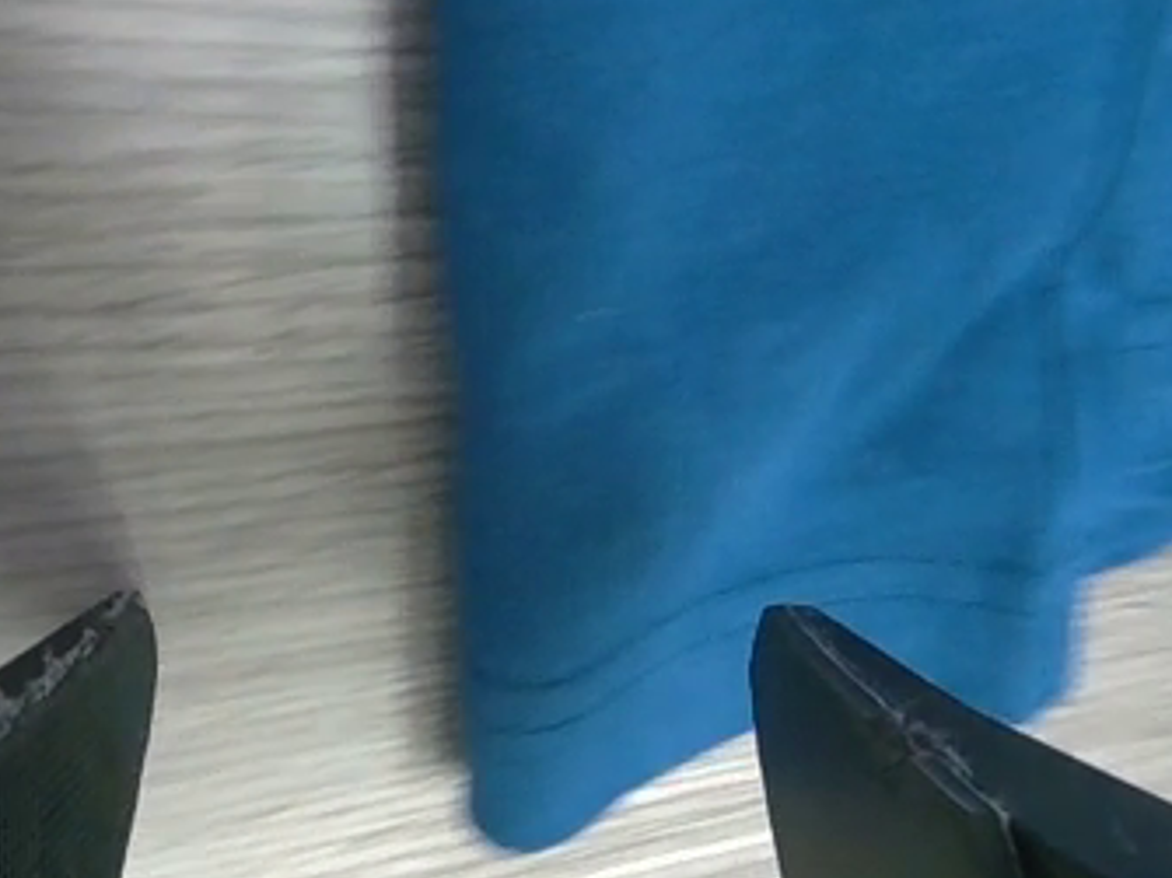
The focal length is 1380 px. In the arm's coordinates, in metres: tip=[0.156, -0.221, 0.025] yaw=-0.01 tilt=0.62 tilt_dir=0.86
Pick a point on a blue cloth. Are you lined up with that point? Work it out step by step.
Blue cloth: at (963, 15)
Going straight down, the gripper lands at: (402, 567)
Error right in the picture ≈ 0.063 m
Error up in the picture ≈ 0.062 m
Picture right, in the arm's axes = (cos(yaw), sin(yaw)) = (cos(-0.01), sin(-0.01)) = (1.000, -0.010)
Picture up, in the arm's axes = (-sin(yaw), cos(yaw)) = (0.010, 1.000)
Move = error right × picture right + error up × picture up = 0.063 × (1.000, -0.010) + 0.062 × (0.010, 1.000) = (0.064, 0.061) m
Goal = tip + move = (0.156, -0.221) + (0.064, 0.061) = (0.220, -0.160) m
Length of the move = √(0.064² + 0.061²) = 0.088 m
Lined up (within 0.02 m)? 0.088 ≥ 0.02, so no
